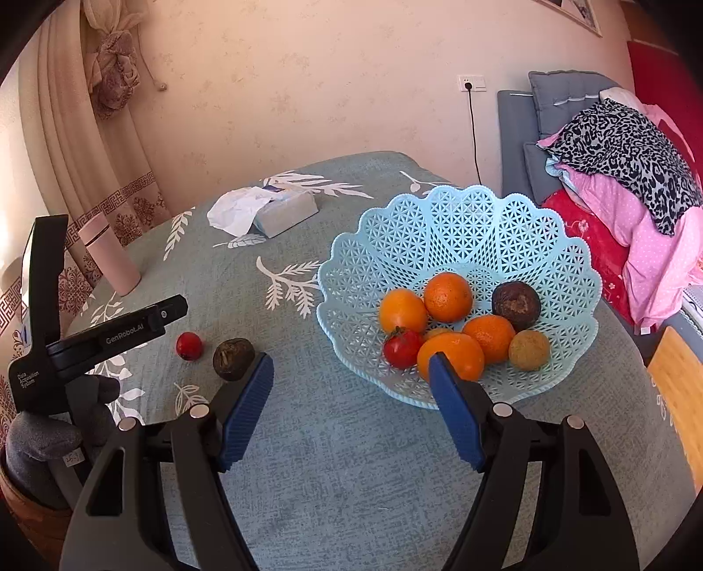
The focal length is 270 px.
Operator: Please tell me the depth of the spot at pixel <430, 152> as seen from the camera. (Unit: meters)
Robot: 1.135 meters
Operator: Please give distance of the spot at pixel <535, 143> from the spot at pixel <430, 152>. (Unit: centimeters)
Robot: 58.2 centimeters
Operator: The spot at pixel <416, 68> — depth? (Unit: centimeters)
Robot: 87.7 centimeters
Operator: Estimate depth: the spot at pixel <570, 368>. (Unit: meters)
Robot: 0.101 meters
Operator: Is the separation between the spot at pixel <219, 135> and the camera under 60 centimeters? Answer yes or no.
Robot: no
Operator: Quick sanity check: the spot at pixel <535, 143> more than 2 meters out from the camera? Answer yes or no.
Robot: no
